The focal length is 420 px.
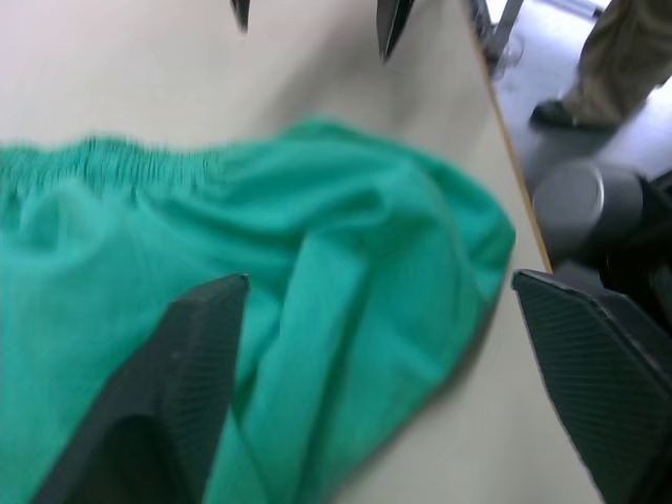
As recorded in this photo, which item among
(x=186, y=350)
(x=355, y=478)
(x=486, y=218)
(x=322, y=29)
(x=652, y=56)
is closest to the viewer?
(x=186, y=350)

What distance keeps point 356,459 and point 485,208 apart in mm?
124

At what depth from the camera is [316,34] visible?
288mm

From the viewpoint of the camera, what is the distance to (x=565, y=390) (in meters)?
0.079

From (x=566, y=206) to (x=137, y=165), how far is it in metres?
0.371

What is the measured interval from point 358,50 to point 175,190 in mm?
163

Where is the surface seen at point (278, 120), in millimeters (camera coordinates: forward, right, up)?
(242, -34, 77)

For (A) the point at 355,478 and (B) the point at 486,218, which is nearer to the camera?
(A) the point at 355,478

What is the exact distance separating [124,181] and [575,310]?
20.2 cm

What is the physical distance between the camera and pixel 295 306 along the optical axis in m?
0.139

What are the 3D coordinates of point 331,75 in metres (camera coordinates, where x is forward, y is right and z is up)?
(0.265, -0.003, 0.113)

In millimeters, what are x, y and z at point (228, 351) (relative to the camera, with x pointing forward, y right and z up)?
(82, -21, -20)

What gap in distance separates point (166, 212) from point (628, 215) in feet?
1.227

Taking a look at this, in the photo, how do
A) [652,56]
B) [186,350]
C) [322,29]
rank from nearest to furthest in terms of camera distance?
1. [186,350]
2. [322,29]
3. [652,56]

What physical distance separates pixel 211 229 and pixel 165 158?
76mm

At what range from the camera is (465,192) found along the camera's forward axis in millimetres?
200

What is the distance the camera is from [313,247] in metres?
0.142

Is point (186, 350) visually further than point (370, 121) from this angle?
No

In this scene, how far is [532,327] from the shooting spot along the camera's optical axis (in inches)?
3.65

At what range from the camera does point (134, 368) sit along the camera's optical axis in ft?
0.199

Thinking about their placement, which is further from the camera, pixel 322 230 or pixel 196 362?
pixel 322 230

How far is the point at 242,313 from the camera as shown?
93mm

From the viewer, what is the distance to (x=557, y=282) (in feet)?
0.273
